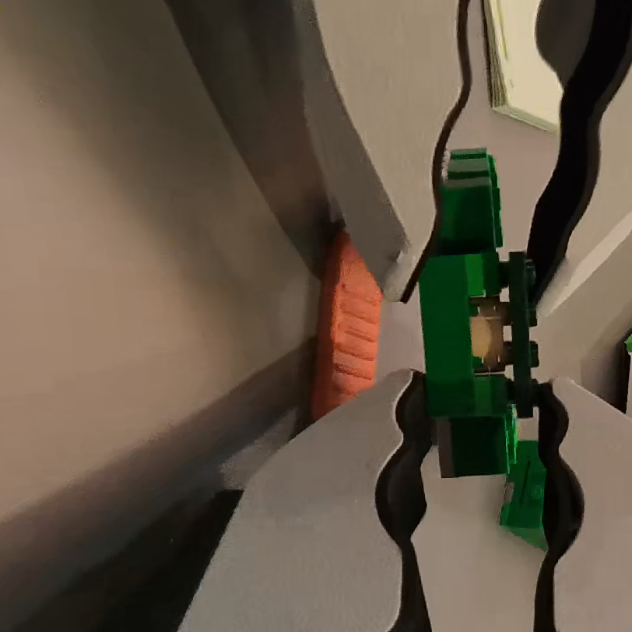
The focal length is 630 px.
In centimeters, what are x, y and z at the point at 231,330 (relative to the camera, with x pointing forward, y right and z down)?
(13.2, -1.4, 0.4)

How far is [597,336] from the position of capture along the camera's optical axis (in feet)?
0.90

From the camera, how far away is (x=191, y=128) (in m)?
0.13

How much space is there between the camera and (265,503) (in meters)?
0.09

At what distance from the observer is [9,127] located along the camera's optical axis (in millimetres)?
111

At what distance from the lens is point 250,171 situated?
5.53 inches

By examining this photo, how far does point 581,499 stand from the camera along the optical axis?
82 mm

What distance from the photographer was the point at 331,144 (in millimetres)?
112

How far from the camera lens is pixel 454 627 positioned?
174 mm

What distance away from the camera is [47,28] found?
11.7cm
